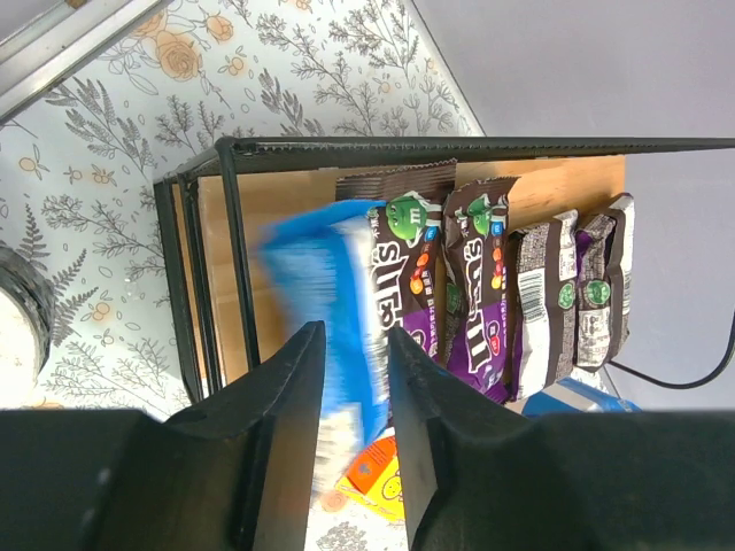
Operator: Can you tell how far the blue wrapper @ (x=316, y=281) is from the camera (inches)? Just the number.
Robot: 7.1
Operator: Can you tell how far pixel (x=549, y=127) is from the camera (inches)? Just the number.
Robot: 15.9
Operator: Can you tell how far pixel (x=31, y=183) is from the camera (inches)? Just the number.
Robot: 11.5
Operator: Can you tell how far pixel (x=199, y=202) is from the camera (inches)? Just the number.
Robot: 7.5
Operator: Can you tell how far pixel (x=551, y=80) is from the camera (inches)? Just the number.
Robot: 14.6
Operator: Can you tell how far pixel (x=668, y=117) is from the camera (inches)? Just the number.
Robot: 12.8
